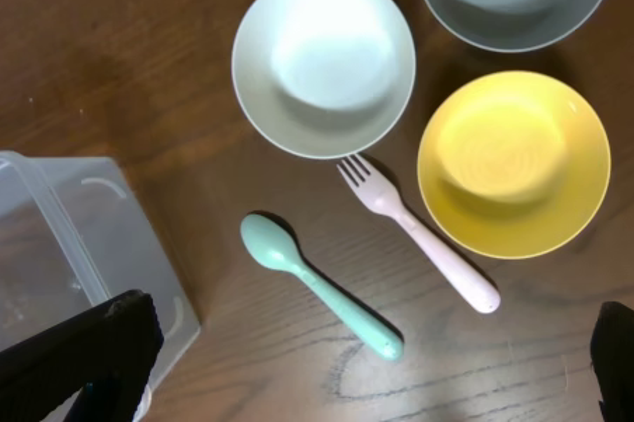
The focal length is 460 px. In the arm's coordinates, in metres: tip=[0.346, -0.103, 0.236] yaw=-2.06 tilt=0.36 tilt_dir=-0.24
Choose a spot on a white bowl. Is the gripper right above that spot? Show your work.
White bowl: at (324, 58)
Spot straight below the gripper: (401, 189)
Gap right in the picture ≈ -0.058 m
Gap up in the picture ≈ 0.097 m
Picture right, in the arm's axes = (cos(yaw), sin(yaw)) = (cos(-2.06), sin(-2.06)) = (-0.470, -0.883)
Picture up, in the arm's axes = (-sin(yaw), cos(yaw)) = (0.883, -0.470)
Move = gap right * picture right + gap up * picture up = -0.058 * (-0.470, -0.883) + 0.097 * (0.883, -0.470) = (0.113, 0.006) m
Target = tip + move = (0.346, -0.103) + (0.113, 0.006) = (0.459, -0.097) m
Distance to move = sqrt(0.113^2 + 0.006^2) = 0.113 m
Lined up (within 0.02 m)? 0.113 >= 0.02, so no
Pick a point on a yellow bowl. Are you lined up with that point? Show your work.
Yellow bowl: at (515, 147)
Spot straight below the gripper: (401, 189)
Gap right in the picture ≈ 0.081 m
Gap up in the picture ≈ 0.033 m
Picture right, in the arm's axes = (cos(yaw), sin(yaw)) = (cos(-2.06), sin(-2.06)) = (-0.470, -0.883)
Picture up, in the arm's axes = (-sin(yaw), cos(yaw)) = (0.883, -0.470)
Move = gap right * picture right + gap up * picture up = 0.081 * (-0.470, -0.883) + 0.033 * (0.883, -0.470) = (-0.009, -0.087) m
Target = tip + move = (0.346, -0.103) + (-0.009, -0.087) = (0.337, -0.190) m
Distance to move = sqrt((-0.009)^2 + (-0.087)^2) = 0.087 m
Lined up (within 0.02 m)? 0.087 >= 0.02, so no
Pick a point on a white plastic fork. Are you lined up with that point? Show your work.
White plastic fork: at (371, 185)
Spot straight below the gripper: (401, 189)
Gap right in the picture ≈ -0.022 m
Gap up in the picture ≈ 0.004 m
Picture right, in the arm's axes = (cos(yaw), sin(yaw)) = (cos(-2.06), sin(-2.06)) = (-0.470, -0.883)
Picture up, in the arm's axes = (-sin(yaw), cos(yaw)) = (0.883, -0.470)
Move = gap right * picture right + gap up * picture up = -0.022 * (-0.470, -0.883) + 0.004 * (0.883, -0.470) = (0.014, 0.018) m
Target = tip + move = (0.346, -0.103) + (0.014, 0.018) = (0.360, -0.085) m
Distance to move = sqrt(0.014^2 + 0.018^2) = 0.023 m
Lined up (within 0.02 m)? 0.023 >= 0.02, so no
